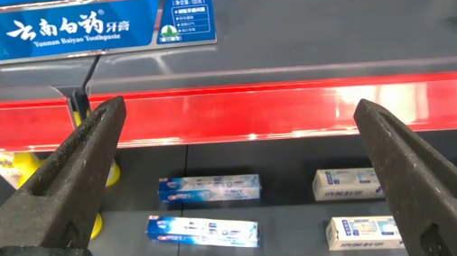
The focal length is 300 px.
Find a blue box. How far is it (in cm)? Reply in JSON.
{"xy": [208, 188], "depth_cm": 60.2}
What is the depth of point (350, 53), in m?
0.21
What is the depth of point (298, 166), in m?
0.66
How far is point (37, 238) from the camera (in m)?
0.07
